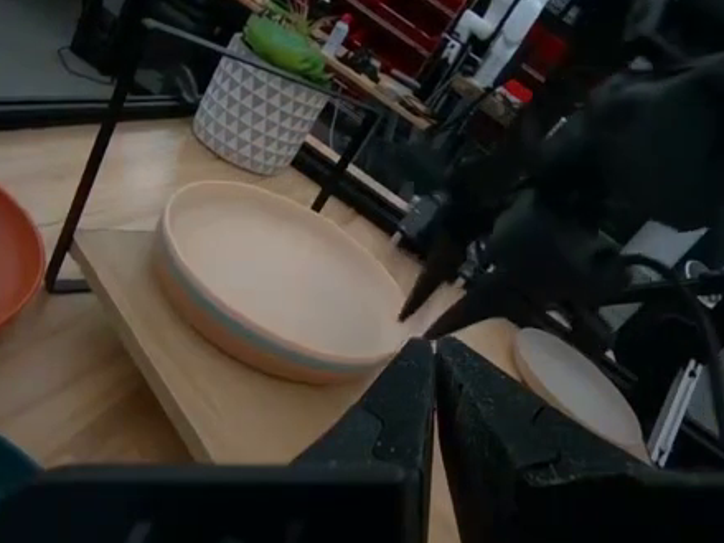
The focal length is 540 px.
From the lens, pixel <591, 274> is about 27.8 cm away.
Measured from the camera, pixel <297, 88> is 64.7 cm away.
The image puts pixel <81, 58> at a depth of 314.4 cm.
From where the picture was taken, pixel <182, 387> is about 28.4 cm away.
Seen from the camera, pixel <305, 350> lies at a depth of 30.7 cm.
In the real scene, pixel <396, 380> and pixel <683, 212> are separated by 21.2 cm, point to point.
